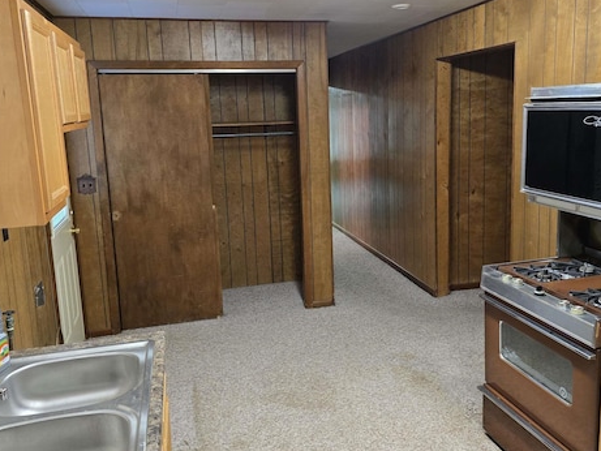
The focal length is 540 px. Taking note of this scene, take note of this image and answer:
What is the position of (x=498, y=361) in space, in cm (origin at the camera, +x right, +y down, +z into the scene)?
(95, 65, 256)

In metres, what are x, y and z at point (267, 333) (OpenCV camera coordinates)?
(-0.24, 0.82, 4.24)

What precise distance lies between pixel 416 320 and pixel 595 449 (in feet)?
7.60

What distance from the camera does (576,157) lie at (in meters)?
2.19

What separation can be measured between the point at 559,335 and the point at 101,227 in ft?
11.1

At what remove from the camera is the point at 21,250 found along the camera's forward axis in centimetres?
265

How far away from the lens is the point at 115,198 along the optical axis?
4303mm

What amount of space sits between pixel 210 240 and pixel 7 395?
9.09ft

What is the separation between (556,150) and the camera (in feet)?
7.62

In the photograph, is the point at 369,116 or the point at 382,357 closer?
the point at 382,357

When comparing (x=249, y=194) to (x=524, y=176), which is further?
(x=249, y=194)

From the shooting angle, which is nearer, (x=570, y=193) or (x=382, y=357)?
(x=570, y=193)

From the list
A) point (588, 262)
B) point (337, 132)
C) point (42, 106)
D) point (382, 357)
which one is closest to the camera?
point (42, 106)

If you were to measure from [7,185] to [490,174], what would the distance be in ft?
13.3

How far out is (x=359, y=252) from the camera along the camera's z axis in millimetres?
6503

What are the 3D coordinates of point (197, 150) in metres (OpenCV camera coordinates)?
(-0.81, -0.60, 4.35)

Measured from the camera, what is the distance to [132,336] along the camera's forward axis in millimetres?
2106

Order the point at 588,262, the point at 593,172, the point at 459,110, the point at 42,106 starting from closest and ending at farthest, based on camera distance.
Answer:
the point at 42,106 < the point at 593,172 < the point at 588,262 < the point at 459,110

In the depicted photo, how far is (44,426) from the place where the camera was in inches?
61.2

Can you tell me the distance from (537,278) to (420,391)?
115 centimetres

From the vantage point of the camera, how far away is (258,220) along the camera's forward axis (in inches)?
211

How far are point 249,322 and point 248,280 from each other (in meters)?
1.00

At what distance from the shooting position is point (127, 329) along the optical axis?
450 centimetres
